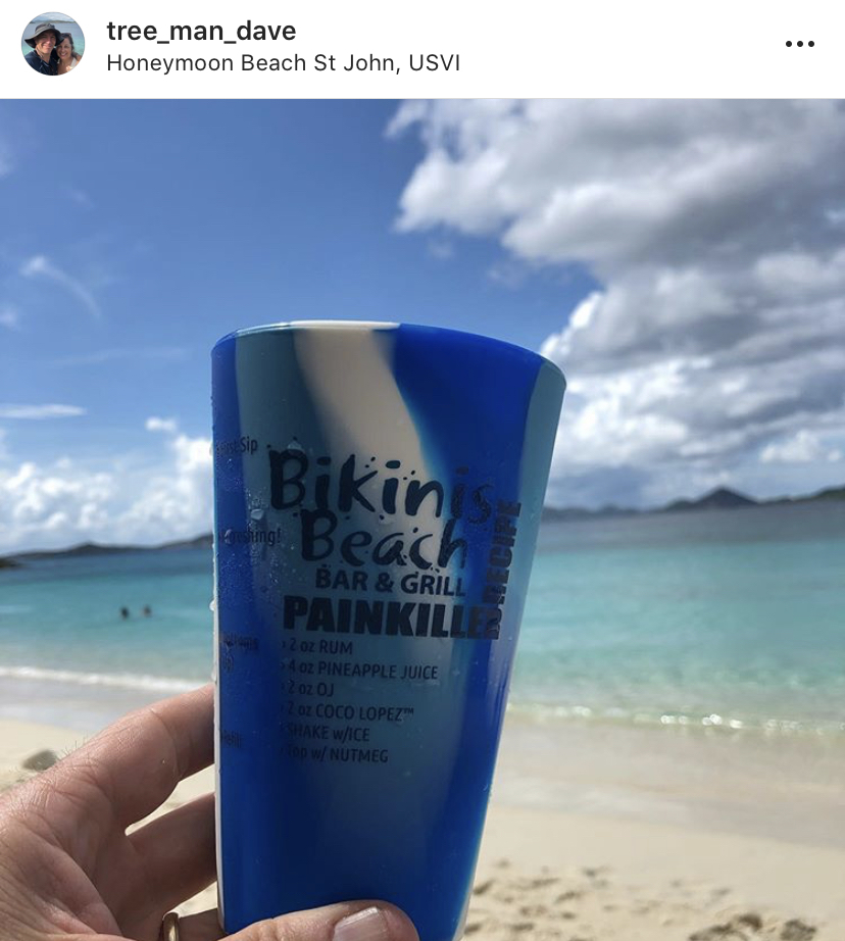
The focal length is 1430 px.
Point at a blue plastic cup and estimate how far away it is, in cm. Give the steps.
Location: (365, 607)
Edges: (340, 898), (396, 327)
Size in the image = sqrt((396 - 340)^2 + (898 - 327)^2) = 574 px
Physical size ≈ 13.5 cm
Depth = focal length * physical size / size in the image = 1430 * 13.5 / 574 = 33.6 cm
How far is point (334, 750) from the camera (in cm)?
33.3
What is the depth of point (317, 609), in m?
0.33
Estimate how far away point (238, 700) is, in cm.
34.4
